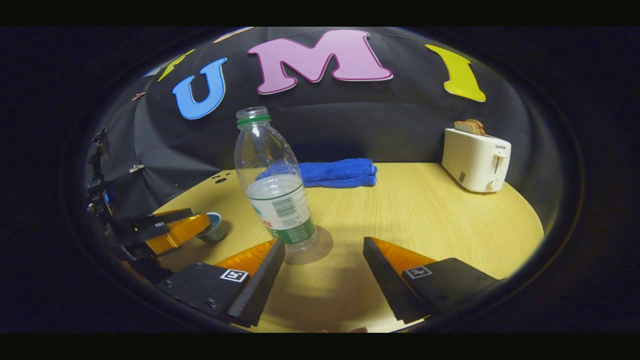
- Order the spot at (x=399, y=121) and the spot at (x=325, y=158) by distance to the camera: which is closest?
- the spot at (x=399, y=121)
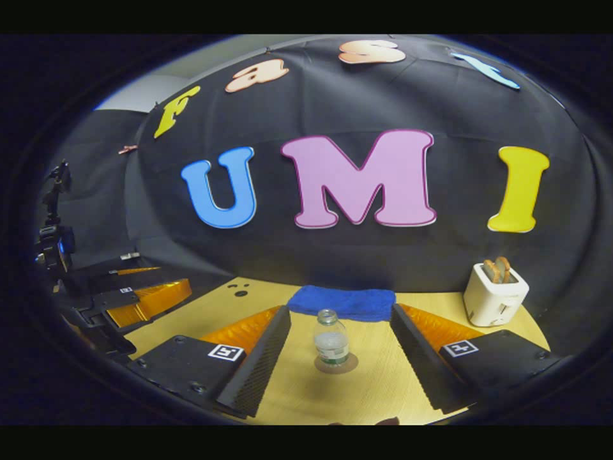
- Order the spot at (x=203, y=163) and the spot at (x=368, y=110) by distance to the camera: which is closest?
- the spot at (x=368, y=110)
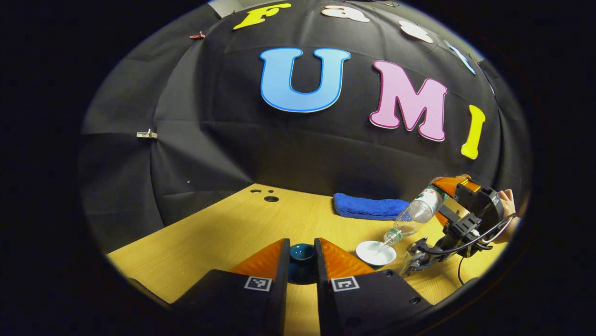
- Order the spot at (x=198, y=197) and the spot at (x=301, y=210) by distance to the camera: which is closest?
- the spot at (x=301, y=210)
